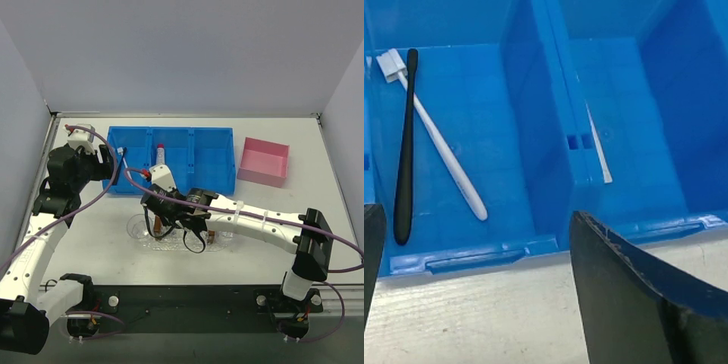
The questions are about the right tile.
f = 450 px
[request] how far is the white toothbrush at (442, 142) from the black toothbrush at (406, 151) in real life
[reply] About 0.033 metres apart.
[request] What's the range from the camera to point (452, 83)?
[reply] Approximately 0.417 metres.
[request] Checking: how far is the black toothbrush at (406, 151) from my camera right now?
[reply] 0.373 metres from the camera.
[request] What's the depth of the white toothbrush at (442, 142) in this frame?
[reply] Looks like 0.384 metres.
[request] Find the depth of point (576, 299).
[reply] Roughly 0.388 metres.
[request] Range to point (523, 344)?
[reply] Depth: 0.365 metres.
